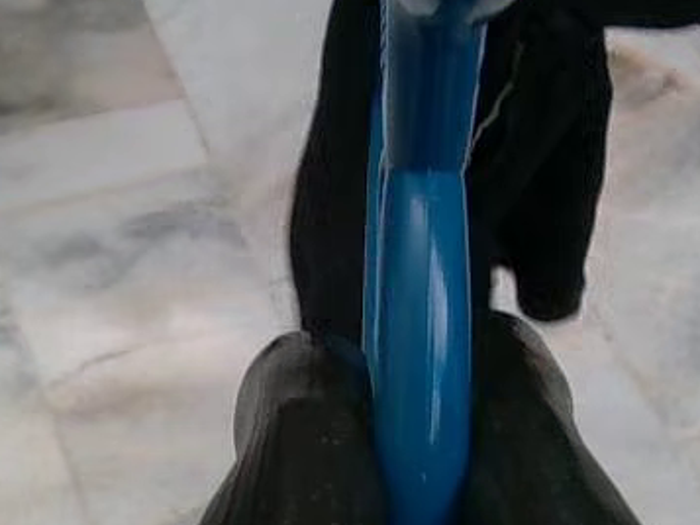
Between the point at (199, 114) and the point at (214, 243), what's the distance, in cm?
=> roughly 18.8 cm
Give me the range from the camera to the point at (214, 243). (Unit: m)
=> roughly 0.947 m
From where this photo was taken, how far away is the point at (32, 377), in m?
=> roughly 0.874 m
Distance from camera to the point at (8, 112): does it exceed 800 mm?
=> yep
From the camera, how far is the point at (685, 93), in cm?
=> roughly 105.3 cm
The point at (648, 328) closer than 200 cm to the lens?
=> yep
